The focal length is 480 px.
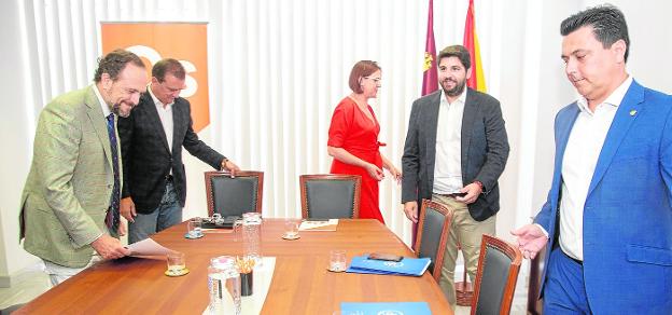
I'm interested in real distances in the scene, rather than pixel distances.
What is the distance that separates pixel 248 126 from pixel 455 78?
7.37 feet

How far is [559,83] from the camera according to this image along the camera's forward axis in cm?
392

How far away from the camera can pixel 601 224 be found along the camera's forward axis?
164 cm

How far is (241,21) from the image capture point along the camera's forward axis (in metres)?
4.42

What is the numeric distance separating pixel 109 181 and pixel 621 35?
2.27 metres

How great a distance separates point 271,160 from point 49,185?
2.60 m

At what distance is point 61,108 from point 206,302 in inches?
47.0

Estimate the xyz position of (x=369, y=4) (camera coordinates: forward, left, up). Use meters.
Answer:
(4.39, -0.31, 1.40)

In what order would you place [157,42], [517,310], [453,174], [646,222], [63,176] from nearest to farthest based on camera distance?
[646,222] → [63,176] → [453,174] → [517,310] → [157,42]

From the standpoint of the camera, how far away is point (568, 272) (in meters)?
1.82

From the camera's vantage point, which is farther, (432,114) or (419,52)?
(419,52)

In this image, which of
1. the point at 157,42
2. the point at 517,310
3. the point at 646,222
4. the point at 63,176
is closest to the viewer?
the point at 646,222

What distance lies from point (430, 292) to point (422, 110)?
5.26 feet

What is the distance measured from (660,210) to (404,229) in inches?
121

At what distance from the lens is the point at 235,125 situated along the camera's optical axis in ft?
14.9

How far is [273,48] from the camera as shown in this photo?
444cm

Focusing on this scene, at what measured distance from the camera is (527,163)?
431 cm

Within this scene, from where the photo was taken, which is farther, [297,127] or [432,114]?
[297,127]

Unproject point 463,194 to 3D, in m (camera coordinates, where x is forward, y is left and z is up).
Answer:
(2.96, -0.79, -0.23)

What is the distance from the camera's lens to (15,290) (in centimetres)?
398

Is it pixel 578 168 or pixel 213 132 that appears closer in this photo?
pixel 578 168

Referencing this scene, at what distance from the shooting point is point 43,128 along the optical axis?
6.98 feet

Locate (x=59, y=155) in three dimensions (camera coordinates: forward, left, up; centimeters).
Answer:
(210, 121, 1)
